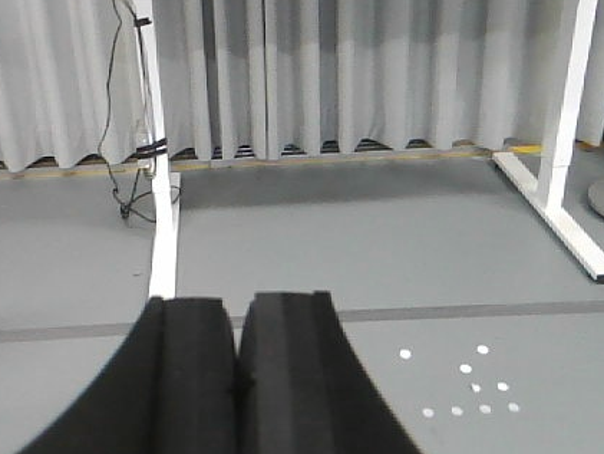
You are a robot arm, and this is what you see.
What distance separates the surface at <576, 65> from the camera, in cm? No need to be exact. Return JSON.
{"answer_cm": 176}
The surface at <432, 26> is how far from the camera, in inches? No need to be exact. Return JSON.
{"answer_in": 85}
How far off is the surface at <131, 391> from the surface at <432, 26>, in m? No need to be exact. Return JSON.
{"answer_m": 2.19}
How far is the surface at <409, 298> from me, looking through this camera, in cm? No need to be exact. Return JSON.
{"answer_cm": 168}
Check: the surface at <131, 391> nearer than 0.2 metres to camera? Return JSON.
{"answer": true}
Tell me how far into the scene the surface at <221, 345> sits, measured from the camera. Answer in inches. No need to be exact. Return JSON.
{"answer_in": 4}
